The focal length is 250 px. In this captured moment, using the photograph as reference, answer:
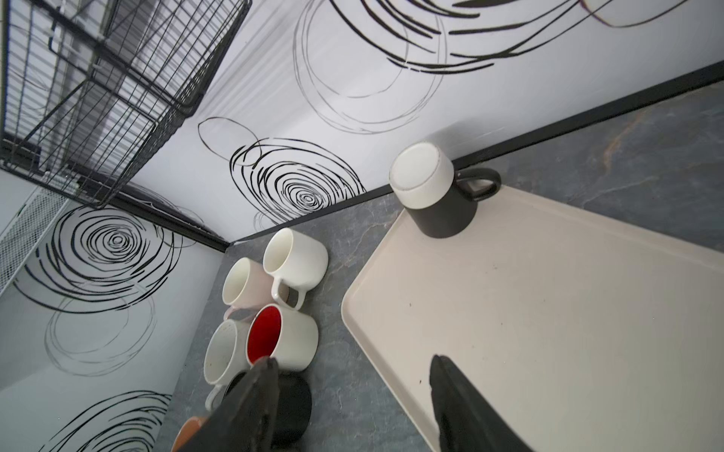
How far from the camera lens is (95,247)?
623 millimetres

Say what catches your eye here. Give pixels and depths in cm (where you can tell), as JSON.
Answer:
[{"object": "beige tray", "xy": [549, 313], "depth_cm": 24.5}, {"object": "black handle", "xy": [480, 184]}]

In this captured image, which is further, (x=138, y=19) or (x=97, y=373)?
(x=97, y=373)

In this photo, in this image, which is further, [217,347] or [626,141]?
[217,347]

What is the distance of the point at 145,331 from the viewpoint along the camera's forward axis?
66.6 centimetres

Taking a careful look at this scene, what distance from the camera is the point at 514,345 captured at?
25.1cm

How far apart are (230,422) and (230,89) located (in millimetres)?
435

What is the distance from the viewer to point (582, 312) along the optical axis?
0.757 feet

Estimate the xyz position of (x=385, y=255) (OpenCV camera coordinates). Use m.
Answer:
(0.050, 0.046, 0.397)

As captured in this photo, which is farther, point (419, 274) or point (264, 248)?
point (264, 248)

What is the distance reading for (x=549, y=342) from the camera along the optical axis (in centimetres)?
23.6

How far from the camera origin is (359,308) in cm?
38.6

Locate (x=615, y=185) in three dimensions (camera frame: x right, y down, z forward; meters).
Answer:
(0.267, -0.037, 0.257)

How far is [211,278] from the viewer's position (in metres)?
0.816

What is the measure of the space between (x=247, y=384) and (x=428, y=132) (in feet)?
1.292

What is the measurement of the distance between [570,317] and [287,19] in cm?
42.0

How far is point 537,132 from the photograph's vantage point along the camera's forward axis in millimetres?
349

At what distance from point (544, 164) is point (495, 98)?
0.101 meters
